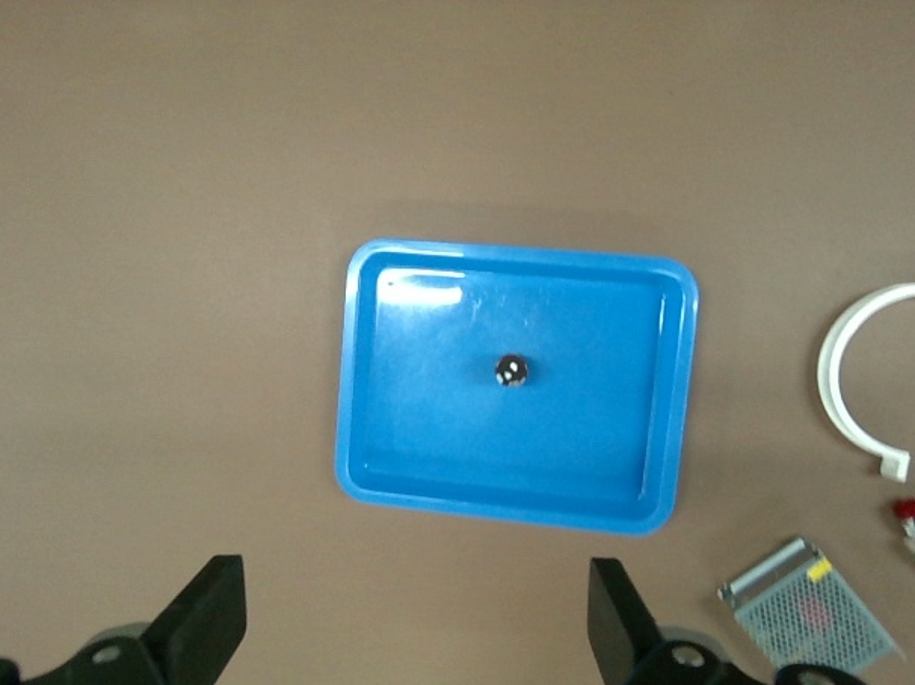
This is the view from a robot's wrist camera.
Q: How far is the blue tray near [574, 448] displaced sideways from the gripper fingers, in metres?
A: right by 0.131m
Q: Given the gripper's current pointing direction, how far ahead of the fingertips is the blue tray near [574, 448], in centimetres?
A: roughly 42.1cm
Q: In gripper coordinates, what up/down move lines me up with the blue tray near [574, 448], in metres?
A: down by 0.056m
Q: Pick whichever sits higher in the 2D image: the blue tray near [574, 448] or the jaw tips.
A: the blue tray near [574, 448]
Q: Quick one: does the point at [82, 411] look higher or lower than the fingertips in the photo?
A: higher
